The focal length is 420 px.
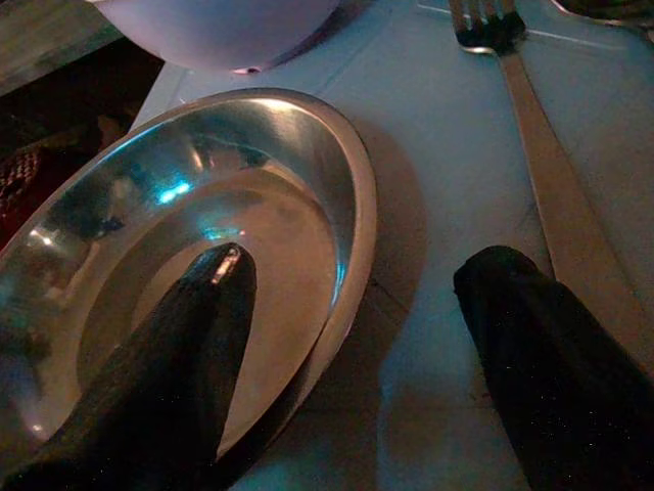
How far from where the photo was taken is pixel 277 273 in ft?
0.462

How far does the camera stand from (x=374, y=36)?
18.4cm

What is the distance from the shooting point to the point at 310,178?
0.148 m

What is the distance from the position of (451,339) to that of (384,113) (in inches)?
3.53

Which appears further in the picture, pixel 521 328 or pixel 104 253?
pixel 104 253

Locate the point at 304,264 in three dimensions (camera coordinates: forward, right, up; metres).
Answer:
(0.138, -0.008, -0.008)

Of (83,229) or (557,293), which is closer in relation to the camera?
(557,293)

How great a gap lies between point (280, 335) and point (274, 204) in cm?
5.4

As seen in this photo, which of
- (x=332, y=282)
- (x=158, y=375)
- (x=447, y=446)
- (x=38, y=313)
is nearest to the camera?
(x=158, y=375)

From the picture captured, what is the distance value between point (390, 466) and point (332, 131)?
0.090 meters

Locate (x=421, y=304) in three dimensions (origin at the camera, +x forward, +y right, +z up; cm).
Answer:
(10.6, 2.4, -1.6)

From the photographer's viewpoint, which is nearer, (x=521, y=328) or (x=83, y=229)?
(x=521, y=328)

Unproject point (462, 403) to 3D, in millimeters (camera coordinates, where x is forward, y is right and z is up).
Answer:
(89, 29, -35)

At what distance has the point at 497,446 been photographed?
0.269 ft

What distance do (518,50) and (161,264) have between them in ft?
0.505

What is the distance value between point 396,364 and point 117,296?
0.121m

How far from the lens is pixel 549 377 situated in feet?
0.216

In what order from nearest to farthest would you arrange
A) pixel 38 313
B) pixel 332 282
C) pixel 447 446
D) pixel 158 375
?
pixel 158 375 → pixel 447 446 → pixel 332 282 → pixel 38 313

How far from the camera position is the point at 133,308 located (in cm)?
16.0

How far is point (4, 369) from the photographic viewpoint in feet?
0.475

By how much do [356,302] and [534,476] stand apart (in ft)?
0.147

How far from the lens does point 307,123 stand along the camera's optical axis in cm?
13.7

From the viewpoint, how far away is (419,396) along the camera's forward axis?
0.094 metres
